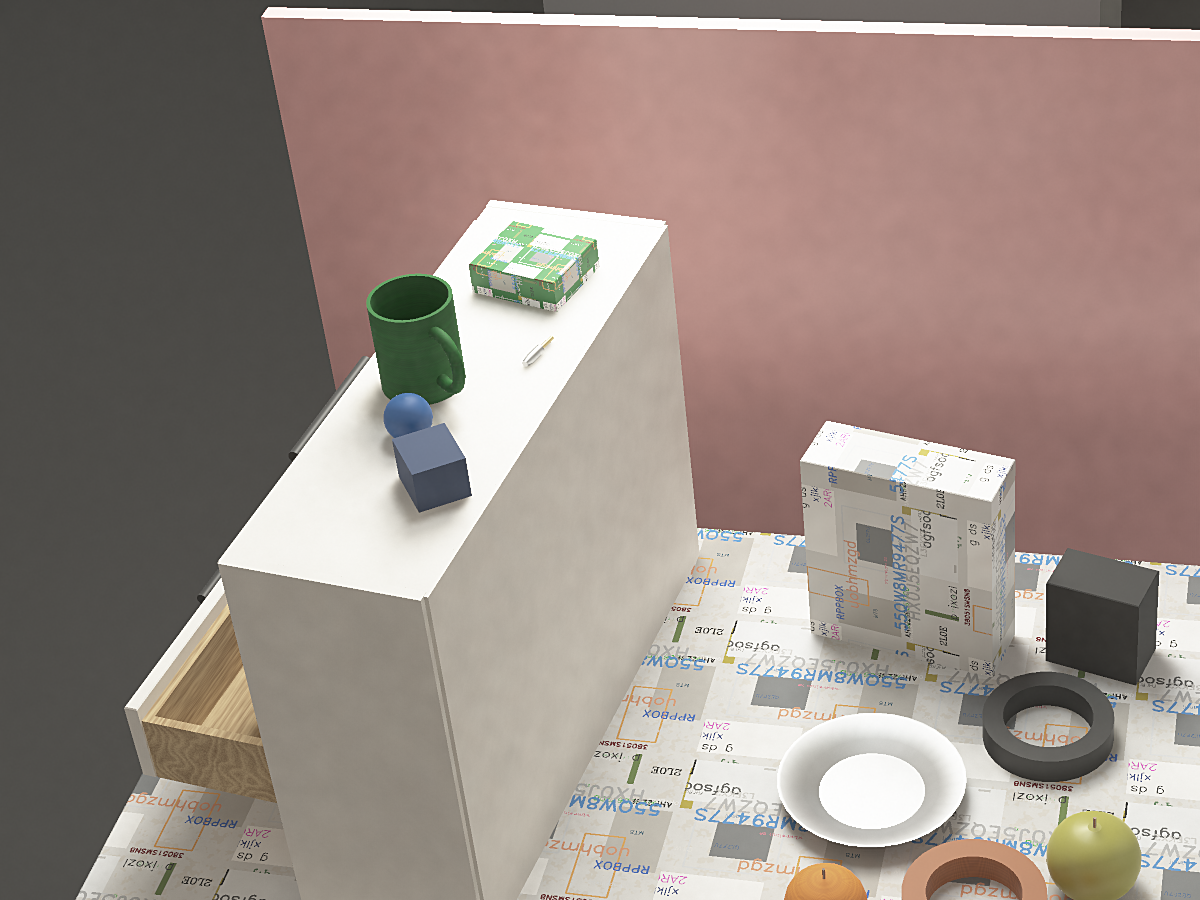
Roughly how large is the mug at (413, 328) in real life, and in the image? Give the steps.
Real span ≈ 10.2 cm
Edges: (405, 275), (426, 400)
Span in the image = √((426 − 405)² + (400 − 275)²) = 127 px
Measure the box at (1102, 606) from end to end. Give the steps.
Real span ≈ 10.3 cm
Edges: (1087, 671), (1114, 560)
Span in the image = √((1114 − 1087)² + (671 − 560)²) = 114 px
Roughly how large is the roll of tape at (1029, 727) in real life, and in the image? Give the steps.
Real span ≈ 10.8 cm
Edges: (983, 727), (1113, 727)
Span in the image = 1113 − 983 = 130 px
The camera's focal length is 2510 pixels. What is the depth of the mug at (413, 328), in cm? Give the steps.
Depth = focal length × real span ÷ span in the image = 2510 × 10.2 ÷ 127 = 201.6 cm
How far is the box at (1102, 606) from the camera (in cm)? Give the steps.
Depth = focal length × real span ÷ span in the image = 2510 × 10.3 ÷ 114 = 226.8 cm
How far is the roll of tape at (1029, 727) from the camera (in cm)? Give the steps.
Depth = focal length × real span ÷ span in the image = 2510 × 10.8 ÷ 130 = 208.5 cm
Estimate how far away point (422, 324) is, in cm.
193.8
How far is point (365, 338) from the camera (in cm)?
260.6
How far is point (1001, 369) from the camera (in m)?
2.440
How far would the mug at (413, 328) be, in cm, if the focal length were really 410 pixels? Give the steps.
Depth = focal length × real span ÷ span in the image = 410 × 10.2 ÷ 127 = 32.9 cm
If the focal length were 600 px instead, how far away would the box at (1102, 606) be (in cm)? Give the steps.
Depth = focal length × real span ÷ span in the image = 600 × 10.3 ÷ 114 = 54.2 cm
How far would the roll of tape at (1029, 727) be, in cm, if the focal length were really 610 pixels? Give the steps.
Depth = focal length × real span ÷ span in the image = 610 × 10.8 ÷ 130 = 50.7 cm
